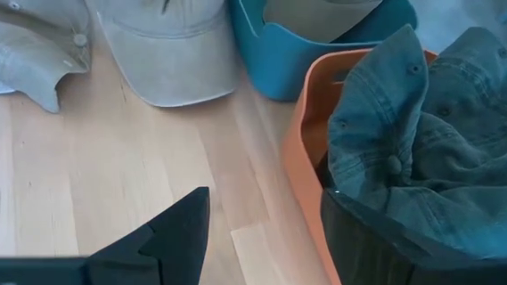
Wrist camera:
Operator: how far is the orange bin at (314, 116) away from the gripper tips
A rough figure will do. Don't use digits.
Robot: two hundred fifty-six millimetres
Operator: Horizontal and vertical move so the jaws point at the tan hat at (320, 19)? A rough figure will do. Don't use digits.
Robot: right ninety-six millimetres, then up ninety-six millimetres
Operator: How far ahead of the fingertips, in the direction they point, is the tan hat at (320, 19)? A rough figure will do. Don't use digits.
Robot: three hundred twenty-seven millimetres
